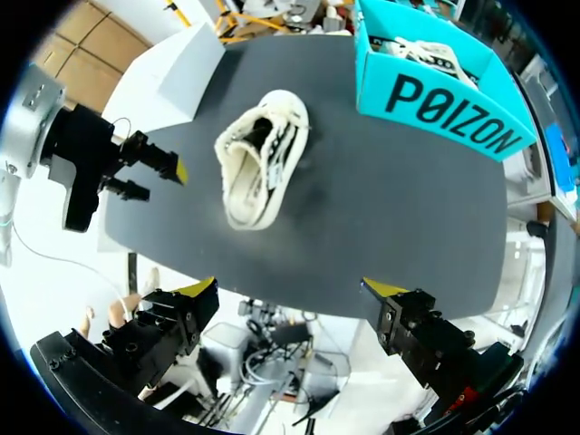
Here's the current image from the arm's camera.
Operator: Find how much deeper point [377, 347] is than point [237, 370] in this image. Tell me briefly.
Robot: Around 118 mm deeper.
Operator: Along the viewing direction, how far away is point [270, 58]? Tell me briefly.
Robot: It's roughly 372 mm from the lens.
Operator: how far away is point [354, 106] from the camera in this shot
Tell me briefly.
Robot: The camera is 317 mm from point [354, 106].
